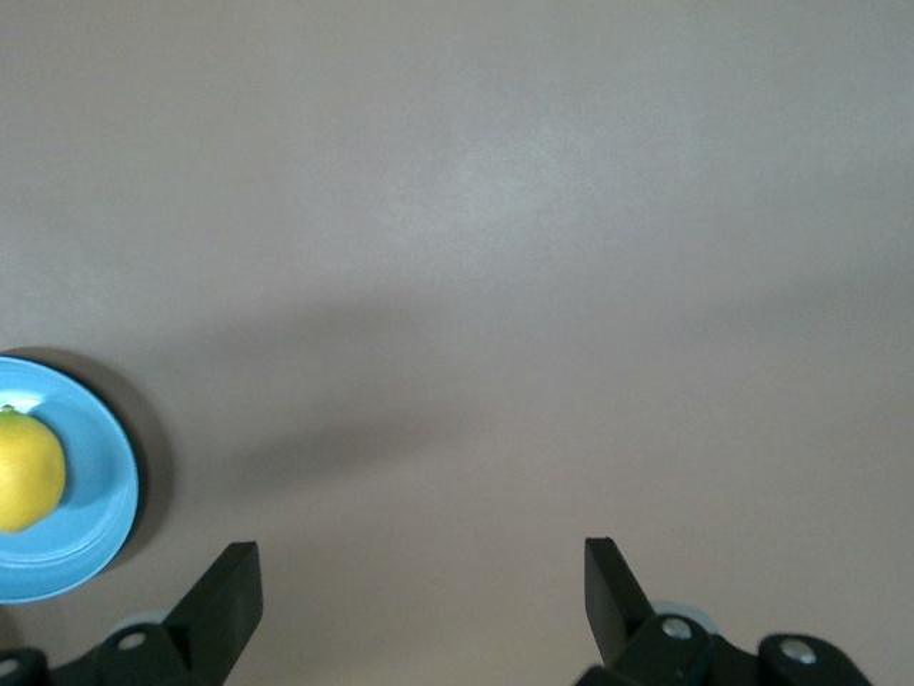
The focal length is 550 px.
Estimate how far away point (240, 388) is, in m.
0.45
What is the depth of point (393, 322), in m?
0.45
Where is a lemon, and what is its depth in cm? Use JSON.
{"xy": [33, 470], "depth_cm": 39.4}
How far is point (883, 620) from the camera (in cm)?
53.0
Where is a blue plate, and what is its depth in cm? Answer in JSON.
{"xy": [59, 553], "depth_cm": 44.5}
